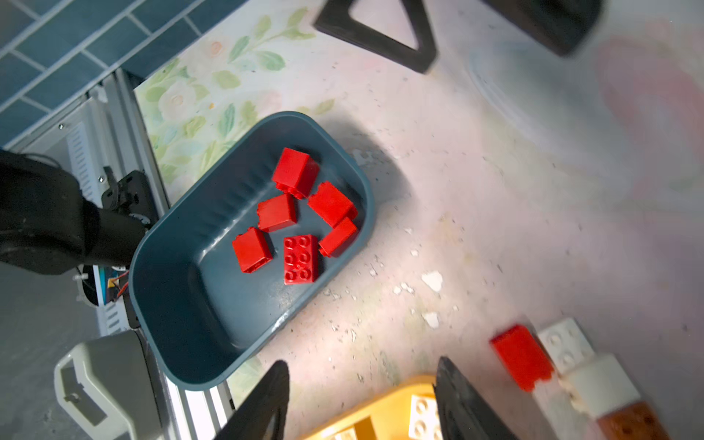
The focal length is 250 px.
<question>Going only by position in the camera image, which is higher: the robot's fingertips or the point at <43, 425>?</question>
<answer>the robot's fingertips</answer>
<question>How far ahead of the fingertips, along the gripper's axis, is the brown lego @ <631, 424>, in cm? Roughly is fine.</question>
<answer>4</answer>
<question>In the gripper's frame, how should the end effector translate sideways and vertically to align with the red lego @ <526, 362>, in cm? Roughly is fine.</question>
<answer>right 14, then down 10</answer>
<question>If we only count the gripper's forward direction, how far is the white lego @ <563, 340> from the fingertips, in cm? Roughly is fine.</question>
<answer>9</answer>
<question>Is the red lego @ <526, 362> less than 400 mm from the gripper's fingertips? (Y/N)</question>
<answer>Y</answer>
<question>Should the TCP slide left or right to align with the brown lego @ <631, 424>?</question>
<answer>right</answer>
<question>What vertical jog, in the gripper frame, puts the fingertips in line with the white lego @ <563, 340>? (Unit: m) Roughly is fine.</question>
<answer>down 0.09</answer>
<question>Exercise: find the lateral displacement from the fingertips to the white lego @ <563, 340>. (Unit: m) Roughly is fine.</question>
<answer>right 0.18</answer>
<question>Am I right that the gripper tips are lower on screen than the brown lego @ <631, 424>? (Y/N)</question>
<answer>N</answer>
